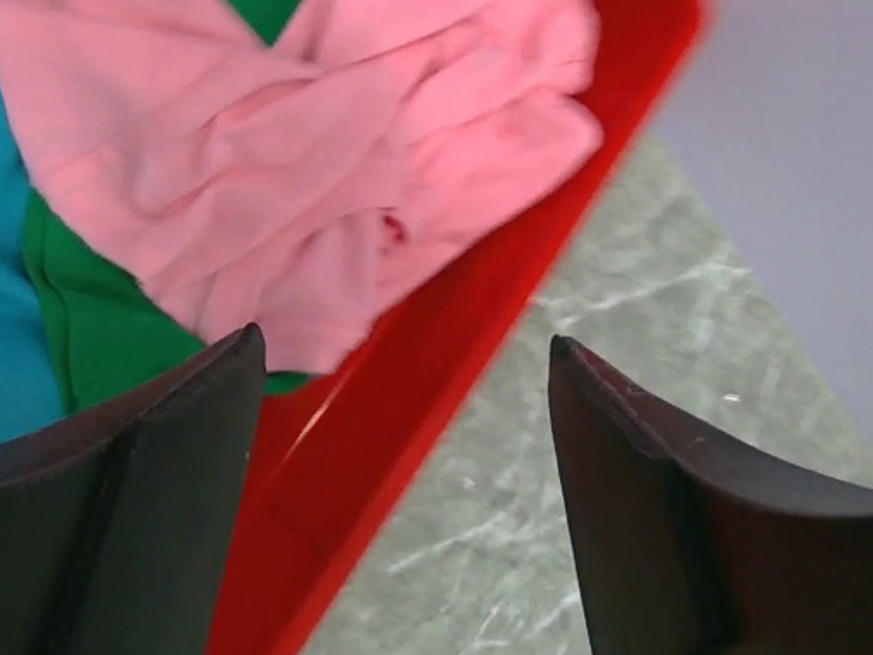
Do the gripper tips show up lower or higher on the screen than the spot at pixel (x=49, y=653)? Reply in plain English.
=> In the 2D image, the gripper tips appear higher than the spot at pixel (x=49, y=653).
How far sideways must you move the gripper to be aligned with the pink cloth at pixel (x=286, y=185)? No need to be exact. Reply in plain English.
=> Maybe 0.06 m to the left.
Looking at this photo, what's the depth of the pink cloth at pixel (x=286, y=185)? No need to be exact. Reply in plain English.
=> It's about 0.28 m away.
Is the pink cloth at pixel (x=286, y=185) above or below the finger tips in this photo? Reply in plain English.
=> The pink cloth at pixel (x=286, y=185) appears above the finger tips in the photo.
